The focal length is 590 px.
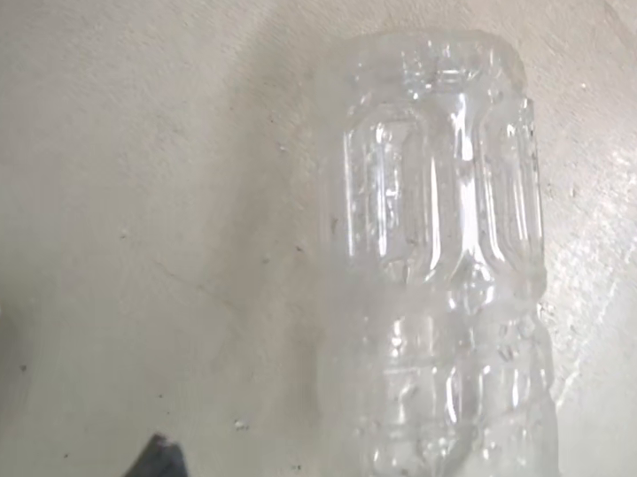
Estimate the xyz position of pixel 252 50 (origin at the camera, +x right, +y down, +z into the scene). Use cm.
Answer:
(-2.0, -5.6, 19.3)

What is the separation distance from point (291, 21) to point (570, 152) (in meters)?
0.103

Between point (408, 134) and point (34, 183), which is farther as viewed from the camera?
point (34, 183)

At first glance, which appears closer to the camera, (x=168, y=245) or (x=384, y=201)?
(x=384, y=201)

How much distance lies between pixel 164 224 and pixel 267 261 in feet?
0.100

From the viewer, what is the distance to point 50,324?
0.198 m

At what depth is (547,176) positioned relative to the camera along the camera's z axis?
19.5 cm

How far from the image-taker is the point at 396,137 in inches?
5.56

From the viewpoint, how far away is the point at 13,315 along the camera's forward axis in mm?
198

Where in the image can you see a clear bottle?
(437, 282)

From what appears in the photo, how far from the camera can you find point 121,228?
0.196 m

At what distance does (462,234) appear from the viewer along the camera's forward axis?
5.53 inches

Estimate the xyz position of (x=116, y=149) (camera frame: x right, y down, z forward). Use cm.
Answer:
(-5.5, -2.6, 19.5)

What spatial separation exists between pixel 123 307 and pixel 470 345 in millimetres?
105

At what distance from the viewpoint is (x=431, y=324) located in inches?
5.55

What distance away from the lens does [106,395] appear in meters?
0.199

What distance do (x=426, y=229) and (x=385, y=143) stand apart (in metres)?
0.021
